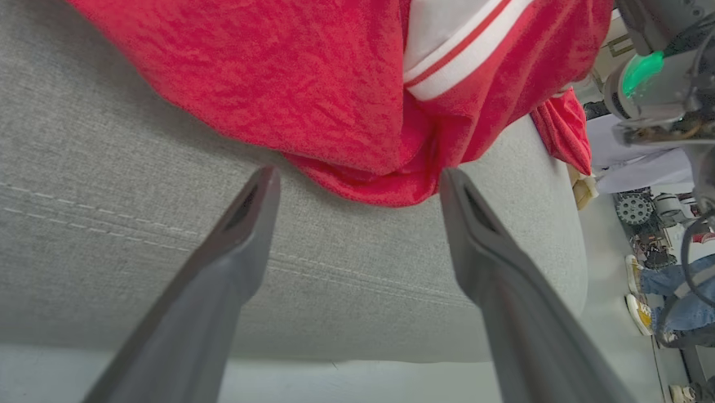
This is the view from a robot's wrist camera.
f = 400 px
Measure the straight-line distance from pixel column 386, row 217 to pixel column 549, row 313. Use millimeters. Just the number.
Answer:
167
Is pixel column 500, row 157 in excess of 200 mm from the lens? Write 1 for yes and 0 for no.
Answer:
1
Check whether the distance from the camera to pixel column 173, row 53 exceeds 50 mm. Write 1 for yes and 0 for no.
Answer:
1
